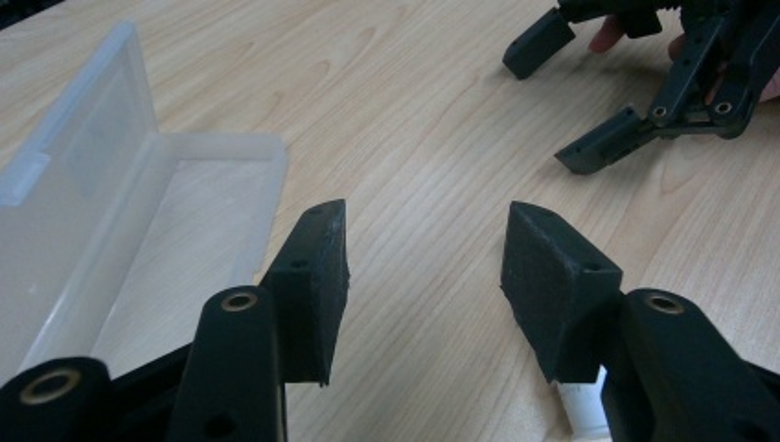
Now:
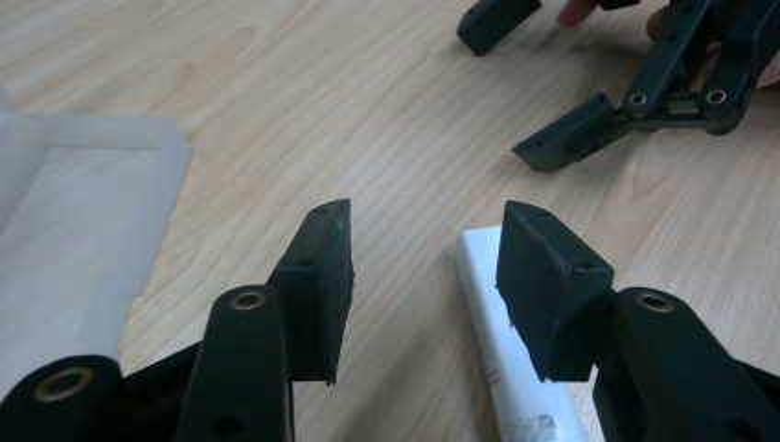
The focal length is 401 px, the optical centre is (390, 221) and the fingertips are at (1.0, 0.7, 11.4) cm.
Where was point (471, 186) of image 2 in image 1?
[520, 187]
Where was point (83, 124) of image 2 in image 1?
[202, 140]
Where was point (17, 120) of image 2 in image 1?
[159, 137]
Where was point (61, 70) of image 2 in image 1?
[179, 99]
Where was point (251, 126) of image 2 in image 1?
[334, 140]
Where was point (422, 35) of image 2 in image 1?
[471, 63]
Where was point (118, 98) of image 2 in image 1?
[226, 120]
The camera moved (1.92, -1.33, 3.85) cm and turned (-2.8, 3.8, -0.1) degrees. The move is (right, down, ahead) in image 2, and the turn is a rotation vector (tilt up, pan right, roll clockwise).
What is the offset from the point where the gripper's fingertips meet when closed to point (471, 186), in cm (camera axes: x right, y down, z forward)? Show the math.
Match in image 1: (520, 187)
Lens distortion: small
Corrected for the turn = (520, 187) rotated by (2.8, -3.8, 0.1) degrees = (492, 168)
Disparity in x = 492 − 471 = 21 px
Pixels from centre = 492 − 390 = 102 px
Depth = (focal length × move right − pixels from centre × move ahead) ÷ disparity = (401 × 1.92 − 102 × 3.85) ÷ 21 = (769.92 − 392.7) ÷ 21 = 377.22 ÷ 21 = 18.0 cm
Right of the camera = (x − centre x) × depth ÷ focal length = (471 − 390) × 18.0 ÷ 401 = 3.6 cm
Down from the camera = (y − centre y) × depth ÷ focal length = (186 − 221) × 18.0 ÷ 401 = -1.6 cm
From the fingertips = (right, down, depth) − fingertips = (3.6, -1.6, 18.0) − (1.0, 0.7, 11.4) = (2.6, -2.3, 6.6) cm
Is that point where the fingertips would close? no
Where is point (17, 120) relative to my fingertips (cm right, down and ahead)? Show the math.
Match in image 1: (159, 137)
Lens distortion: small
Corrected for the turn = (159, 137) rotated by (2.8, -3.8, 0.1) degrees = (119, 112)
Disparity in x = 119 − 17 = 102 px
Pixels from centre = 119 − 390 = -271 px
Depth = (focal length × move right − pixels from centre × move ahead) ÷ disparity = (401 × 1.92 − (-271) × 3.85) ÷ 102 = (769.92 − (-1043.35)) ÷ 102 = 1813.27 ÷ 102 = 17.8 cm
Right of the camera = (x − centre x) × depth ÷ focal length = (17 − 390) × 17.8 ÷ 401 = -16.6 cm
Down from the camera = (y − centre y) × depth ÷ focal length = (120 − 221) × 17.8 ÷ 401 = -4.5 cm
From the fingertips = (right, down, depth) − fingertips = (-16.6, -4.5, 17.8) − (1.0, 0.7, 11.4) = (-17.6, -5.2, 6.4) cm
Is that point where the fingertips would close? no
